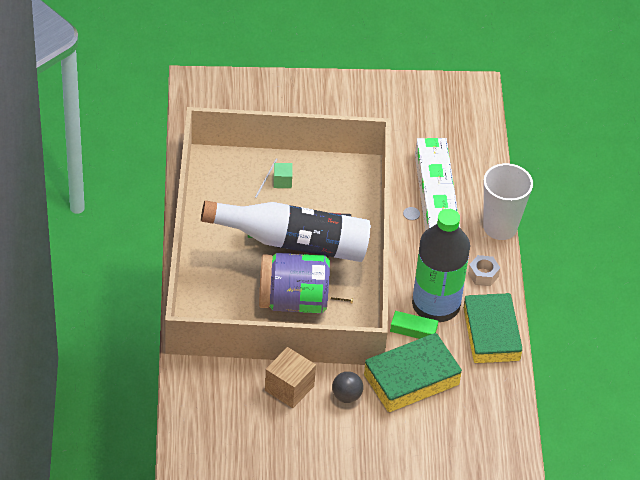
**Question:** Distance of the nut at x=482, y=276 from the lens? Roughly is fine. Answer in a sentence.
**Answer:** The camera sees the nut at x=482, y=276 at a depth of 3.0m.

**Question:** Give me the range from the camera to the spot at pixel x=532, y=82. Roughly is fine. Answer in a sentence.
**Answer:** The distance between the lens and the spot at pixel x=532, y=82 is 4.3m.

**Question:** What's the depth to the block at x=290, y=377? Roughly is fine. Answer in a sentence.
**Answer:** Seen from the camera, the block at x=290, y=377 lies at a depth of 2.8m.

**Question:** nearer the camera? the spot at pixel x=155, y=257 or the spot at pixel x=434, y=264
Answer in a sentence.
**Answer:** Of the spot at pixel x=434, y=264 and the spot at pixel x=155, y=257, the one nearer the lens is the spot at pixel x=434, y=264.

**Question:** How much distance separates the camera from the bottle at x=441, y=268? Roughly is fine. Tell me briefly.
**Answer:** The bottle at x=441, y=268 is at a depth of 2.8m.

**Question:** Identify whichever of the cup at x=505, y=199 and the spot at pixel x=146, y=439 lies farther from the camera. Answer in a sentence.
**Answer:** For the cup at x=505, y=199 versus the spot at pixel x=146, y=439, the deeper object is the spot at pixel x=146, y=439.

